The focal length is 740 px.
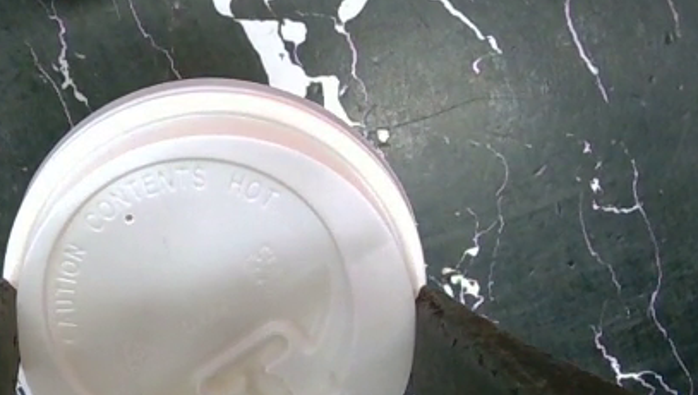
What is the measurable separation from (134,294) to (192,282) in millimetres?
11

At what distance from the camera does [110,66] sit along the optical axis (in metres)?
0.22

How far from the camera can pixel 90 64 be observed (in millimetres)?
218

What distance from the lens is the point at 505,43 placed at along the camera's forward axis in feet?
0.79

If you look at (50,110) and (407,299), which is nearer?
(407,299)

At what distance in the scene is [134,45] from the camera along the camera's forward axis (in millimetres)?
219

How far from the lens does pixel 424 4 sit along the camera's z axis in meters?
0.23

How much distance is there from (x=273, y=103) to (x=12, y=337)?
0.07 meters

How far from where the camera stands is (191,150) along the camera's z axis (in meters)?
0.13

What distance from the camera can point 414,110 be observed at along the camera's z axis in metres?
0.24

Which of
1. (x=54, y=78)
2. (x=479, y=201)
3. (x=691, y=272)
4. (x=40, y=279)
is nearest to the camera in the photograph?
(x=40, y=279)

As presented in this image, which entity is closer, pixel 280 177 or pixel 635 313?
pixel 280 177

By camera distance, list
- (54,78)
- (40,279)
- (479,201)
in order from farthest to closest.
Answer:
(479,201), (54,78), (40,279)

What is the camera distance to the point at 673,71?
0.25m

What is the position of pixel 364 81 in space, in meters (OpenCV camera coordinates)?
(0.004, -0.036, 0.235)

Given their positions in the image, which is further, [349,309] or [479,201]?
[479,201]

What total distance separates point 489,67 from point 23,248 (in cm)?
15.8

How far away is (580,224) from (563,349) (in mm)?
47

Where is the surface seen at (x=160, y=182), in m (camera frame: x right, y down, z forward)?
(-0.034, -0.003, 0.130)

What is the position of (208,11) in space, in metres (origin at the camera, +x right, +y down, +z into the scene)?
(-0.042, -0.056, 0.220)

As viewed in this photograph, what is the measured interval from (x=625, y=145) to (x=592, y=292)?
0.171 feet

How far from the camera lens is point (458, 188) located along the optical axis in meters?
0.25

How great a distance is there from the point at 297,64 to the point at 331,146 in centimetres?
9.8
